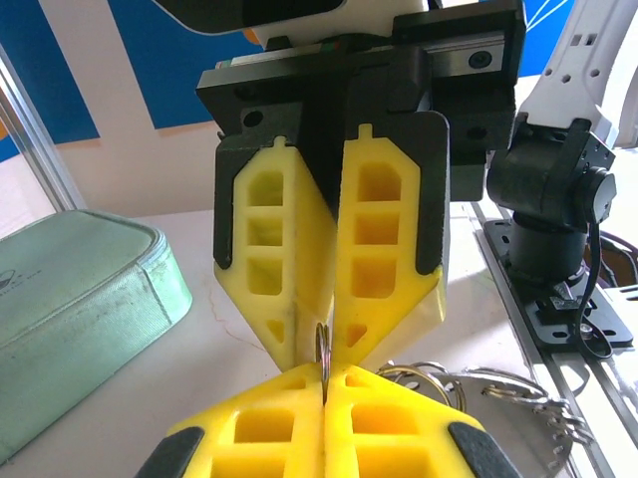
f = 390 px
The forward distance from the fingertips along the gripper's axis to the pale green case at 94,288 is 221 mm.
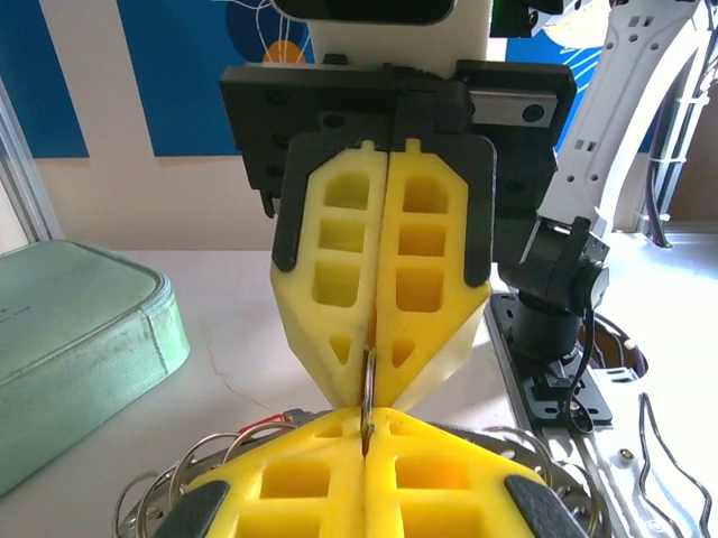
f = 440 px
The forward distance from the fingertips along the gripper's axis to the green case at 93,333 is 237 mm.
